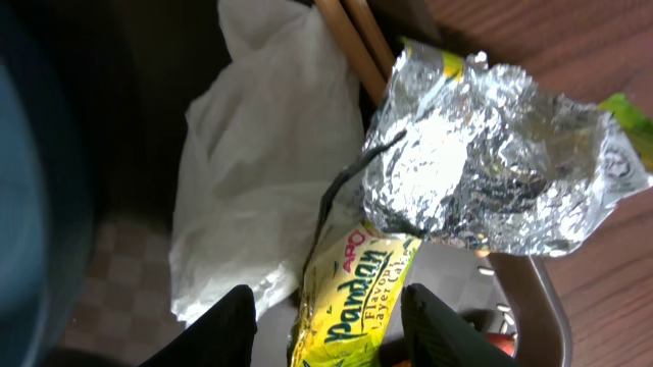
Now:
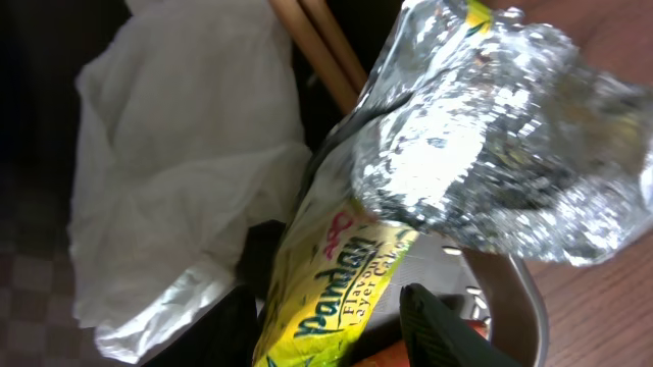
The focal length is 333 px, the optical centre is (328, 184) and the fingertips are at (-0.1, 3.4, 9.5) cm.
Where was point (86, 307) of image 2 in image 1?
[183, 304]
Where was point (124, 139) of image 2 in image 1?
[219, 163]
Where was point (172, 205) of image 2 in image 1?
[256, 222]
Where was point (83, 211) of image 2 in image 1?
[183, 226]
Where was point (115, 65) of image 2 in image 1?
[217, 102]
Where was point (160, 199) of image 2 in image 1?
[246, 216]
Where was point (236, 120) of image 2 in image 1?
[310, 152]
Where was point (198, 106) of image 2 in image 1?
[280, 138]
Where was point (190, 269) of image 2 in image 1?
[267, 276]
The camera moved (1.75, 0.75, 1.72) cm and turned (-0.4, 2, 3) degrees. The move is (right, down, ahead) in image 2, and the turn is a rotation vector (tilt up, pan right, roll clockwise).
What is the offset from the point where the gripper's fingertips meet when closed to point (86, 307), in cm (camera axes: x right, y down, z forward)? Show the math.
Match in image 1: (183, 304)
Lens distortion: small
With the camera's turn undone = (183, 304) rotated by (0.4, -2, -3) degrees = (176, 311)
Shift in x = 176 - 86 = 90 px
Pixels from centre = 176 - 328 = -152 px
Depth = (focal length * move right - pixels from centre * move ahead) / shift = (333 * 1.75 - (-152) * 1.72) / 90 = (582.75 - (-261.44)) / 90 = 844.19 / 90 = 9.4 cm
Right of the camera = (x - centre x) * depth / focal length = (86 - 328) * 9.4 / 333 = -6.8 cm
Down from the camera = (y - centre y) * depth / focal length = (307 - 184) * 9.4 / 333 = 3.5 cm
Offset = (right, down, depth) - fingertips = (-6.8, 3.5, 9.4) - (-0.1, 3.4, 9.5) = (-6.7, 0.1, -0.1) cm
Between the fingers? no
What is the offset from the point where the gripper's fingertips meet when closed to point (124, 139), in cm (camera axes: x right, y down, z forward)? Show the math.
Match in image 1: (219, 163)
Lens distortion: small
With the camera's turn undone = (219, 163) rotated by (0.4, -2, -3) degrees = (205, 167)
Shift in x = 205 - 124 = 81 px
Pixels from centre = 205 - 328 = -123 px
Depth = (focal length * move right - pixels from centre * move ahead) / shift = (333 * 1.75 - (-123) * 1.72) / 81 = (582.75 - (-211.56)) / 81 = 794.31 / 81 = 9.8 cm
Right of the camera = (x - centre x) * depth / focal length = (124 - 328) * 9.8 / 333 = -6.0 cm
Down from the camera = (y - centre y) * depth / focal length = (139 - 184) * 9.8 / 333 = -1.3 cm
Offset = (right, down, depth) - fingertips = (-6.0, -1.3, 9.8) - (-0.1, 3.4, 9.5) = (-5.9, -4.7, 0.3) cm
Between the fingers? no
